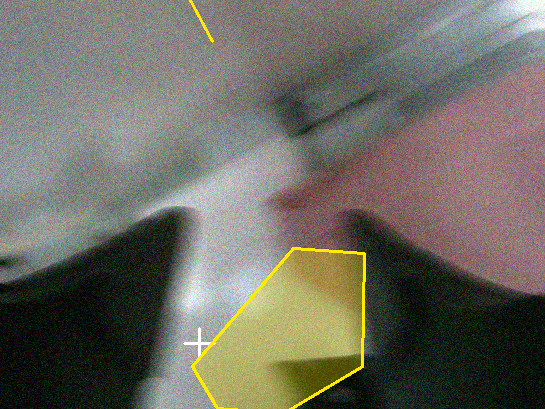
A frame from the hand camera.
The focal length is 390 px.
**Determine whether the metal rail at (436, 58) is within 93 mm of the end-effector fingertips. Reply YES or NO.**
NO.

